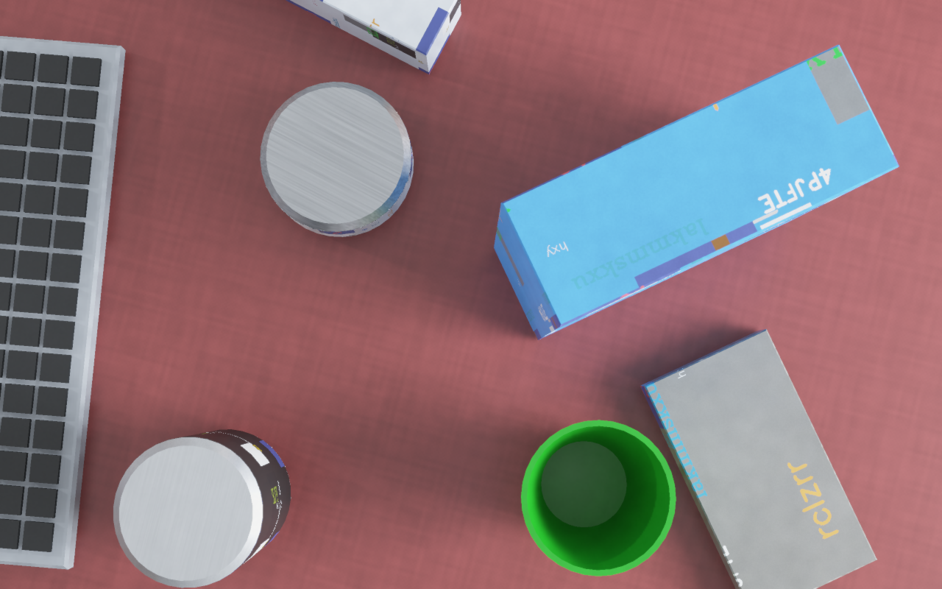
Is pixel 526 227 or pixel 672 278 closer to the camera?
pixel 526 227

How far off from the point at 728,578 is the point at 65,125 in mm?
460

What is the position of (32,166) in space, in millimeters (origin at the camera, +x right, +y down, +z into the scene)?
(-251, -74, 748)

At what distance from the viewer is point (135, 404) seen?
756 mm

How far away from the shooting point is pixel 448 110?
2.517ft

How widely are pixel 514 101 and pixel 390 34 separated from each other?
8.9cm

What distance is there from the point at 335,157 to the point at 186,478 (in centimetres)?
19.8

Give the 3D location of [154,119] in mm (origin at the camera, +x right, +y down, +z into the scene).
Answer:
(-185, -103, 767)

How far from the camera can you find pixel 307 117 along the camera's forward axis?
0.73m

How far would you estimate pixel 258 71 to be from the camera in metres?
0.77

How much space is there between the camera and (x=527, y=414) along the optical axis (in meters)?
0.76

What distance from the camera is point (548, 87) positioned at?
76.8cm

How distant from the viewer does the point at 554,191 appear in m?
0.57

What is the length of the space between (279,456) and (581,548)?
184 millimetres

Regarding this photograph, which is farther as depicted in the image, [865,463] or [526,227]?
[865,463]

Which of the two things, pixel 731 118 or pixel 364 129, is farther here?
pixel 364 129

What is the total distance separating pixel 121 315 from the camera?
75.9 centimetres
